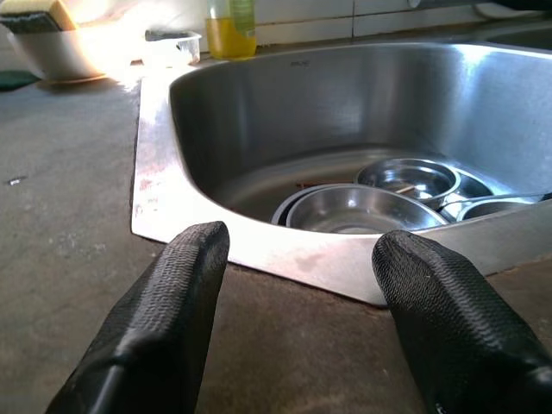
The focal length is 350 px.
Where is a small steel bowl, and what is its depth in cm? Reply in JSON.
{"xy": [348, 209], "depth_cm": 41.7}
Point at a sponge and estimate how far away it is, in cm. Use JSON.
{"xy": [23, 16], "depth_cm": 36.7}
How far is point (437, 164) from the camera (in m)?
0.529
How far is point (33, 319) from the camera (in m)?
0.108
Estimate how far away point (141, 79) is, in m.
0.420
